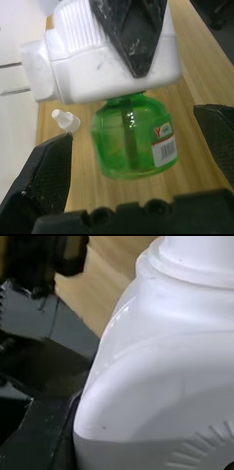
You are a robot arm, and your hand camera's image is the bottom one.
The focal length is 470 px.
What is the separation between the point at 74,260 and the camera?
0.149m

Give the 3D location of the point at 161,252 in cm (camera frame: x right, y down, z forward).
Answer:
(0.7, -1.6, 7.4)

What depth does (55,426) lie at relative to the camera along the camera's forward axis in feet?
0.248

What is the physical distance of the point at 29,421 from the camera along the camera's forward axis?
7.8 cm

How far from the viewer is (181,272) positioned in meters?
0.069

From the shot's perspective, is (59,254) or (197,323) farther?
(59,254)

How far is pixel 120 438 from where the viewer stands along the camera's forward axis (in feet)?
0.230

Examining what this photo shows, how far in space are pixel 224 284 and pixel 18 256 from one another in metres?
0.087

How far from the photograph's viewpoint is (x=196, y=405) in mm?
66

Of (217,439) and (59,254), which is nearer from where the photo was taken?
(217,439)

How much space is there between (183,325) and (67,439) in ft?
0.082

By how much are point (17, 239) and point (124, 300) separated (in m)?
0.057

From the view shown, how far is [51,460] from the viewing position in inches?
2.67

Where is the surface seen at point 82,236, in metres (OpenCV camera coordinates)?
(-0.011, -0.036, 0.148)

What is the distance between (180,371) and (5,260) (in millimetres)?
84

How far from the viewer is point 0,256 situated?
130mm

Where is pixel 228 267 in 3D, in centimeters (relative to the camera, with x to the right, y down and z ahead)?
(1.6, -1.2, 6.5)

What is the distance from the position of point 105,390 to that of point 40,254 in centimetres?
8.6

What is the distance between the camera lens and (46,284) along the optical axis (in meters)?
0.151
